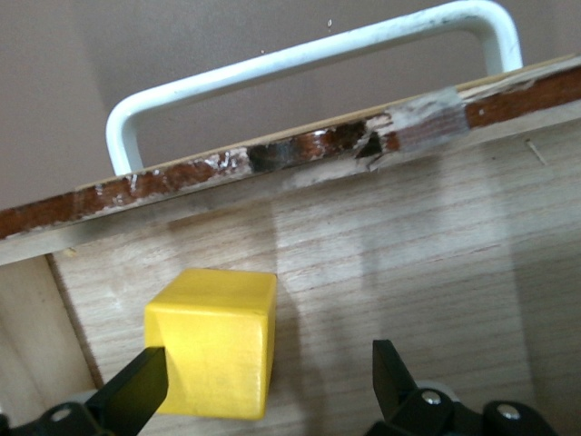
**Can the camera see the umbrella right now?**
No.

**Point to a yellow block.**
(213, 341)

